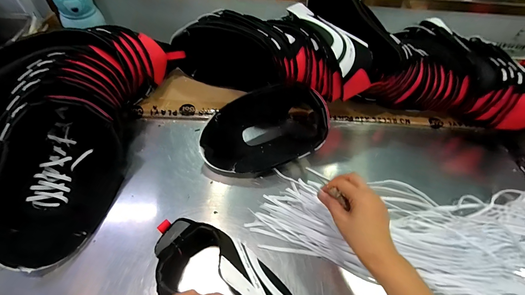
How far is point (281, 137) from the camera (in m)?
0.44
